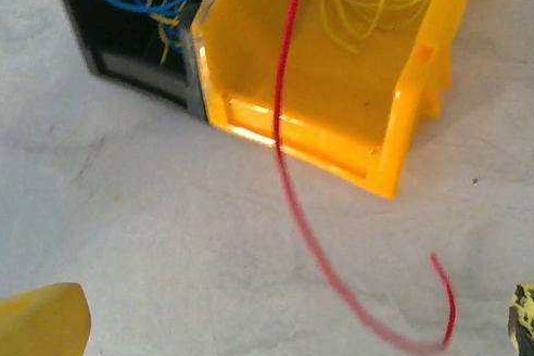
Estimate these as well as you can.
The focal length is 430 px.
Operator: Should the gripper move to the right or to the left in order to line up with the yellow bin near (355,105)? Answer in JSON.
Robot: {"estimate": "right"}
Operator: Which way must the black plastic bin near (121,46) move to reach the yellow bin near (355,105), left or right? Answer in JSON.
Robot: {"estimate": "right"}
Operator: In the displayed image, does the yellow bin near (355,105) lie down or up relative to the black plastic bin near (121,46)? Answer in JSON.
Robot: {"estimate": "down"}
